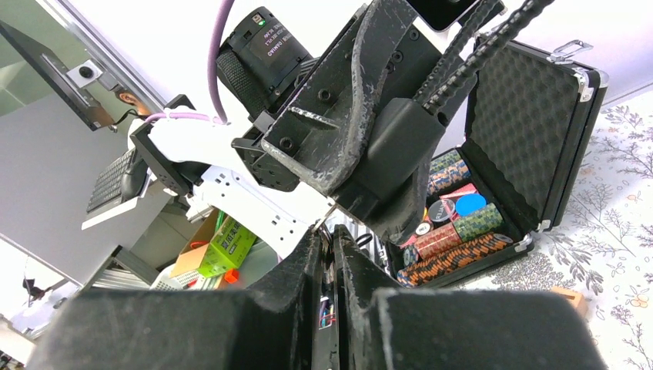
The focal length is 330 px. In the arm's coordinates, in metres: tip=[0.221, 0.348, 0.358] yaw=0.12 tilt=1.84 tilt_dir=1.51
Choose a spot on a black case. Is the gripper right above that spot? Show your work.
Black case: at (538, 89)
Where the gripper would land: (327, 229)
Offset right in the picture ~ 0.210 m
Offset up in the picture ~ 0.311 m
Picture right, in the arm's axes = (cos(yaw), sin(yaw)) = (cos(0.12), sin(0.12)) = (0.993, 0.120)
Picture up, in the arm's axes = (-sin(yaw), cos(yaw)) = (-0.120, 0.993)
Move = offset right * picture right + offset up * picture up = 0.210 * (0.993, 0.120) + 0.311 * (-0.120, 0.993) = (0.171, 0.334) m
Goal = tip + move = (0.221, 0.348) + (0.171, 0.334) = (0.392, 0.682) m
Distance to move = sqrt(0.171**2 + 0.334**2) = 0.375 m
Lined up (within 0.02 m)? 0.375 >= 0.02, so no
